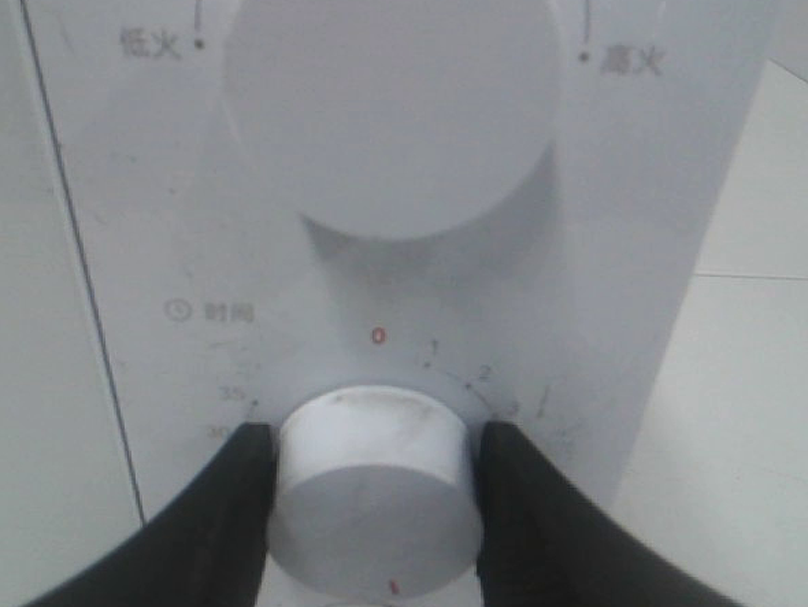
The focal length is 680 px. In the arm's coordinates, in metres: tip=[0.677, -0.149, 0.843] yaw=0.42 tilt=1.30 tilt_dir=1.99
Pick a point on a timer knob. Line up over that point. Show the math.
Timer knob: pixel (371, 500)
Where the gripper would land: (371, 471)
Error right in the picture ≈ 0.000 m
Error up in the picture ≈ -0.011 m
Picture right, in the arm's axes = (cos(yaw), sin(yaw)) = (cos(0.42), sin(0.42)) = (0.913, 0.408)
Picture up, in the arm's axes = (-sin(yaw), cos(yaw)) = (-0.408, 0.913)
Move = error right × picture right + error up × picture up = 0.000 × (0.913, 0.408) + (-0.011) × (-0.408, 0.913) = (0.004, -0.010) m
Goal = tip + move = (0.677, -0.149) + (0.004, -0.010) = (0.681, -0.159) m
Distance to move = √(0.004² + (-0.010)²) = 0.011 m
Lined up before moving (within 0.02 m)? 0.011 < 0.02, so yes
